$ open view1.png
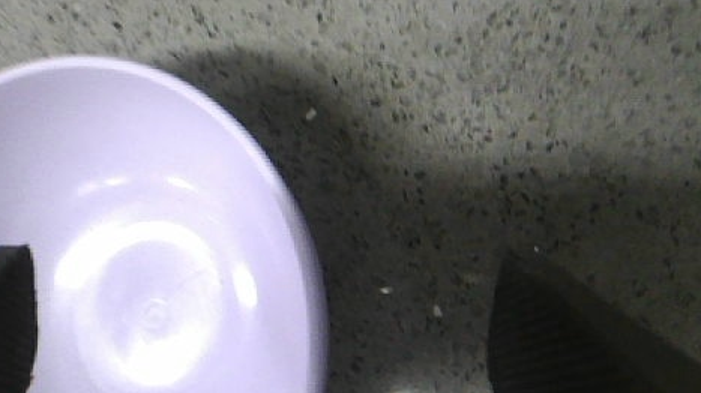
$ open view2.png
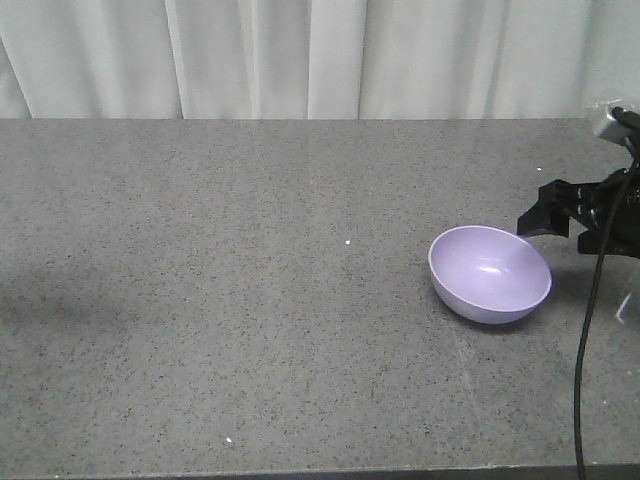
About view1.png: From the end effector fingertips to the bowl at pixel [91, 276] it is 11.2 centimetres.
